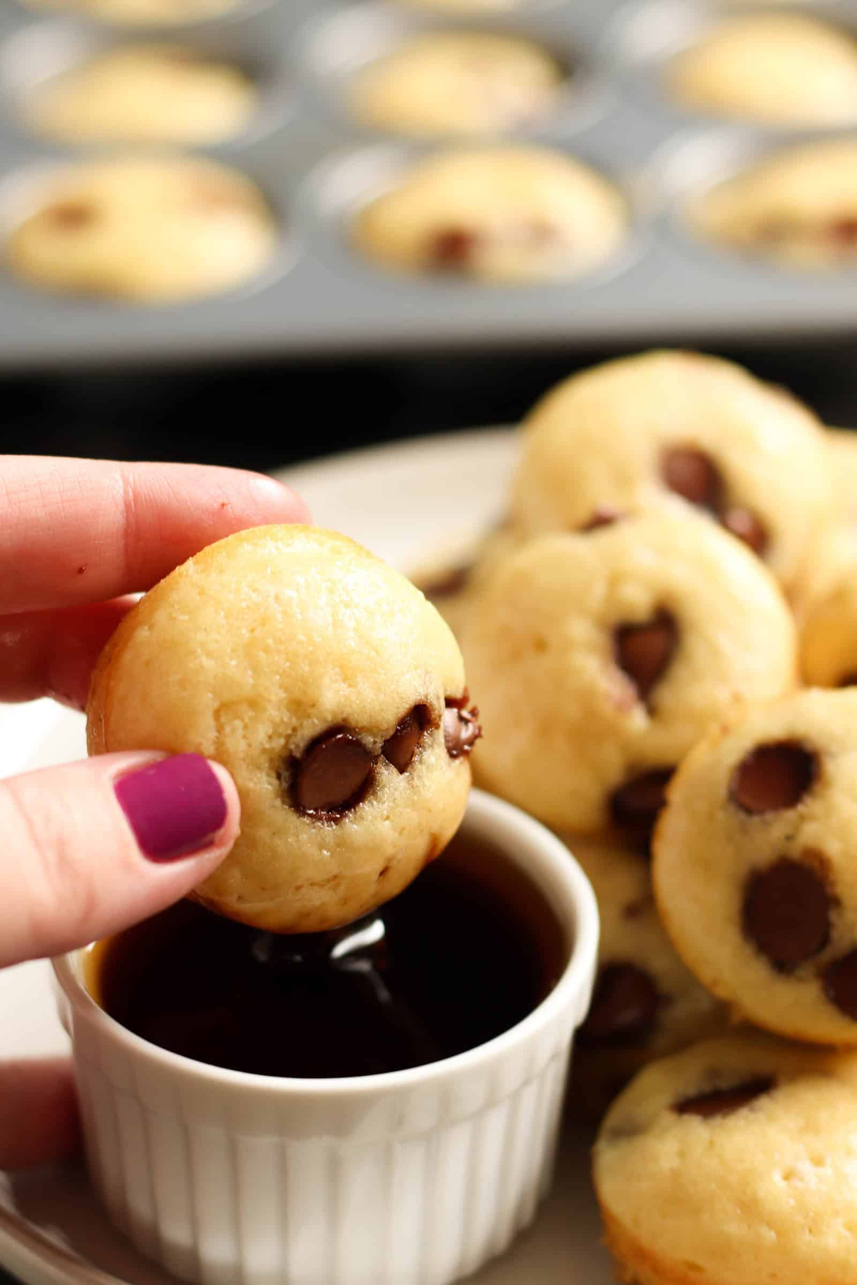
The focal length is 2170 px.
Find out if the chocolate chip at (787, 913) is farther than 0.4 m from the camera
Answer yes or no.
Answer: No.
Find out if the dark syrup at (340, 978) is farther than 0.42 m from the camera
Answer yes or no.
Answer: No.
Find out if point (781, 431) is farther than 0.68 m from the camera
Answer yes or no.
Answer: No.
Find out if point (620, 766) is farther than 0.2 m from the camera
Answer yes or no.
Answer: Yes.
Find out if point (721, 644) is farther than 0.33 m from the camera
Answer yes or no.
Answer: No.
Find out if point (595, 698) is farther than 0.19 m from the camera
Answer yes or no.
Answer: Yes.
